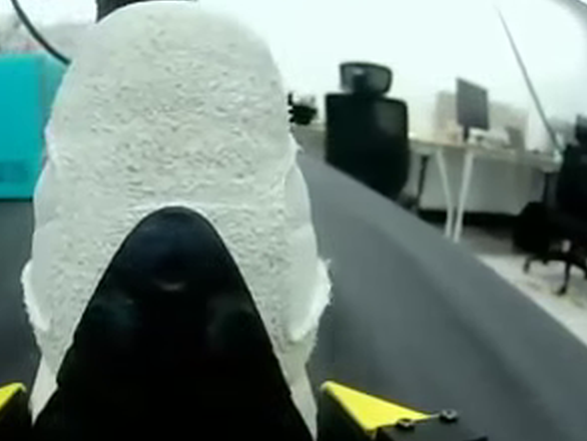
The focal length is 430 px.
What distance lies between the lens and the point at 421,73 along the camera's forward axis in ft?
10.72

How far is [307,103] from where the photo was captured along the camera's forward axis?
2.78m

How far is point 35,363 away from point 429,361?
0.541ft

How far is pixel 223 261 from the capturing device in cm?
7.0

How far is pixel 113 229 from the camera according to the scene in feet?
0.23

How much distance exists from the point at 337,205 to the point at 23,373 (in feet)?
1.20

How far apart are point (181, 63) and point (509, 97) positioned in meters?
4.13

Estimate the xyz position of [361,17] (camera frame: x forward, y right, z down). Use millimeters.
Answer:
(3078, 624, -1586)

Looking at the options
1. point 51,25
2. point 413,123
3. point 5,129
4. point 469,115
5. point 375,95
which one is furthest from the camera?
point 413,123

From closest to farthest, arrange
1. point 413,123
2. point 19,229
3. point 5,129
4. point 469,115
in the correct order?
1. point 19,229
2. point 5,129
3. point 469,115
4. point 413,123

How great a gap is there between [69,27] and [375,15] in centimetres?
231.8

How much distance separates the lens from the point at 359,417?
0.08 m

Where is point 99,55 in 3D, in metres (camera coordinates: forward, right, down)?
(0.071, -0.036, -0.033)

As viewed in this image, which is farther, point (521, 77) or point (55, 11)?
point (521, 77)

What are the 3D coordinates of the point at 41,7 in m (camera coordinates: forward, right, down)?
(2.602, -1.854, -1.758)

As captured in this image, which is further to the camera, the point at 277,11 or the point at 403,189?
the point at 277,11

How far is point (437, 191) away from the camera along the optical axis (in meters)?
3.42

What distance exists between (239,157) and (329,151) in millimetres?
2124

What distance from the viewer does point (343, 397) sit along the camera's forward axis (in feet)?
0.28

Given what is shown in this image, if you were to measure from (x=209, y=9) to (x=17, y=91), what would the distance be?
1.259ft

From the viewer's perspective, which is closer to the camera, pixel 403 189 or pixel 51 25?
pixel 403 189

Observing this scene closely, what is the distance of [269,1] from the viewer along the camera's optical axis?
291.9 cm

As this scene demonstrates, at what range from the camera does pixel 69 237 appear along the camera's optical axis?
0.229 feet
